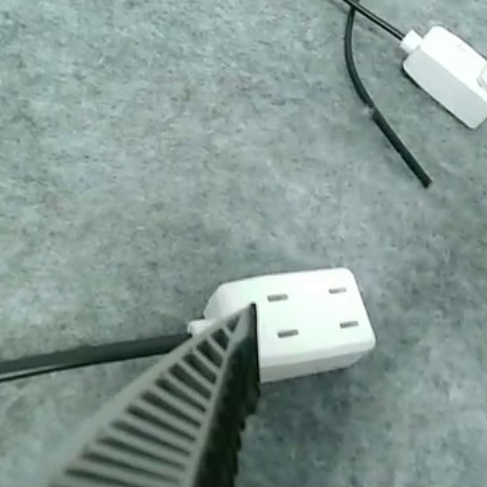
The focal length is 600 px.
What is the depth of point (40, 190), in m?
0.195
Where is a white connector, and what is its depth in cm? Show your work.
Pixel: (315, 329)
Endpoints: (270, 276), (290, 376)
Span in the image = √((290 − 270)² + (376 − 276)²) = 102 px
Real span ≈ 3.1 cm
Depth = focal length × real span ÷ span in the image = 600 × 3.1 ÷ 102 = 18.2 cm
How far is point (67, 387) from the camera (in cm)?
16.7
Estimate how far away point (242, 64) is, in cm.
26.3
